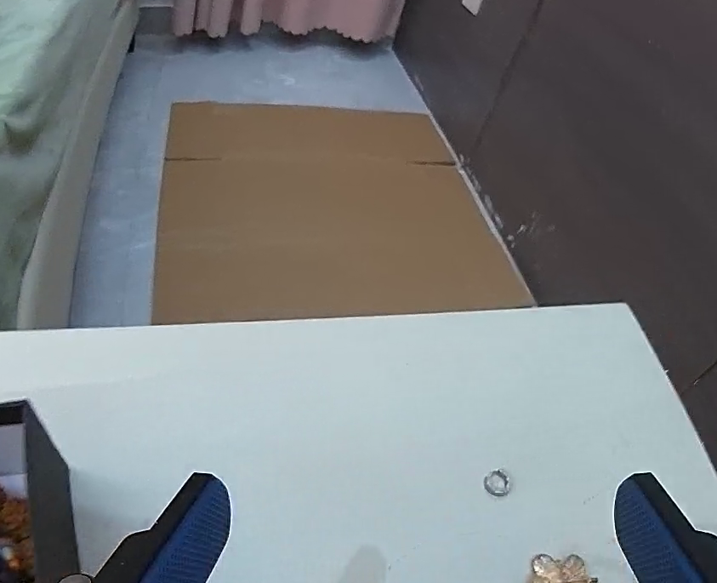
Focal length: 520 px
(1) distance from camera to the white table at (331, 405) in inches?
Solution: 9.7 inches
(2) Is there a black box in view? True or false?
Solution: true
